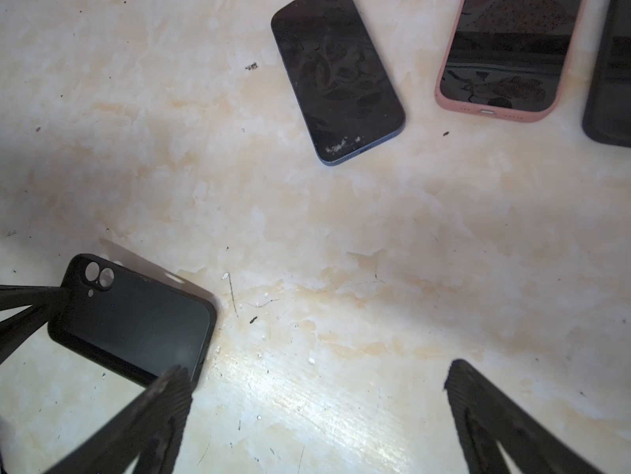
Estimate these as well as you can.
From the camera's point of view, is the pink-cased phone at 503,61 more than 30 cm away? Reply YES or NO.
NO
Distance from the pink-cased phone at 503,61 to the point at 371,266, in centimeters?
15.6
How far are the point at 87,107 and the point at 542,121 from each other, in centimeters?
43.0
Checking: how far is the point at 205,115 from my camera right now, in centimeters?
24.8
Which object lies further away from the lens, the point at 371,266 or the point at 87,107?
point at 87,107
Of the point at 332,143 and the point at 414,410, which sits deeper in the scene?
point at 332,143
